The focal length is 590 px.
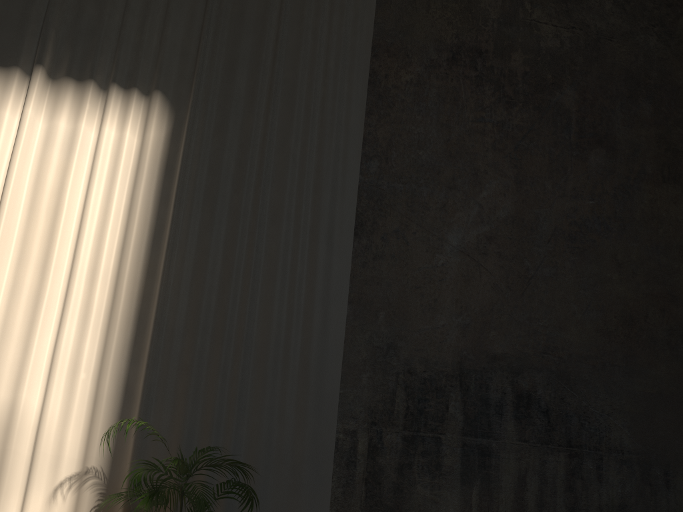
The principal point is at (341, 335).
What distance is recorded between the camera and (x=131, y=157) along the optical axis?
5.24 metres

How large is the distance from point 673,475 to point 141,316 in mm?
5045

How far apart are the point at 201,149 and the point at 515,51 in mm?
3543

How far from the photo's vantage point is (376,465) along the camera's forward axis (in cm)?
510

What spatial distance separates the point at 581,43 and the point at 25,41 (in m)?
5.61

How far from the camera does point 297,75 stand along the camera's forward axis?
5606mm

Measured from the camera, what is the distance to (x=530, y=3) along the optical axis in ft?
21.1

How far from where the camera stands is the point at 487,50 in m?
6.22

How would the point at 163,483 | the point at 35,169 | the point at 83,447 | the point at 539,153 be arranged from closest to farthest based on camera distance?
the point at 163,483 < the point at 83,447 < the point at 35,169 < the point at 539,153

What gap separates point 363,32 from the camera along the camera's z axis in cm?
586

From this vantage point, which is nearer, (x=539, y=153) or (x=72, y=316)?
(x=72, y=316)

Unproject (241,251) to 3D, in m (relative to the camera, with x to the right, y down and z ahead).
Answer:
(-0.88, -0.73, 5.14)

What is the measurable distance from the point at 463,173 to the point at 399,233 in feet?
3.12

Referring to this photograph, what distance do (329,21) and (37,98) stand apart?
284cm

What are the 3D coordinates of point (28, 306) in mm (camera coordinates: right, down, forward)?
(-2569, -237, 4809)

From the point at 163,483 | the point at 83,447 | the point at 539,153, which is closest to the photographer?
the point at 163,483

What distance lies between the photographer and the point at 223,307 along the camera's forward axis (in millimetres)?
5006

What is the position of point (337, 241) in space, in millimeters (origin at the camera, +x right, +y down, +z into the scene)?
(-40, -860, 5345)

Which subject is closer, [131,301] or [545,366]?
[131,301]

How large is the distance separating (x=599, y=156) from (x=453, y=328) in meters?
2.54

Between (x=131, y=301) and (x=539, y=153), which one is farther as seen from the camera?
(x=539, y=153)

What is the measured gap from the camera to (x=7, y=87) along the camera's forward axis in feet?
16.9

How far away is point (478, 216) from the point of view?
5.78 metres
